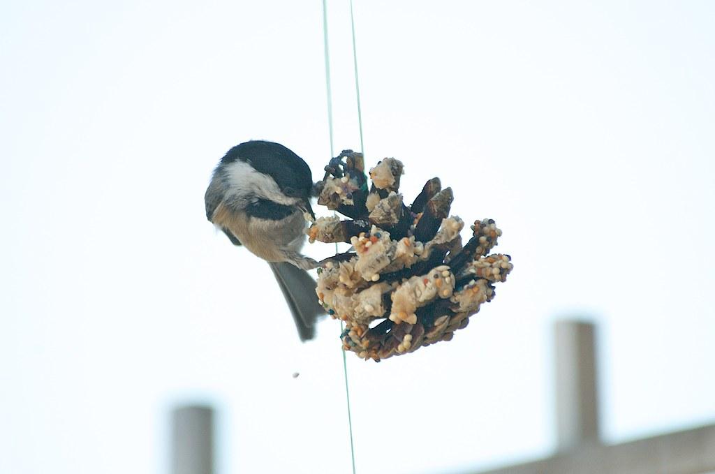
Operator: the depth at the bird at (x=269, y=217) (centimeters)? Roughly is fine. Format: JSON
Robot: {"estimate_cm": 62}
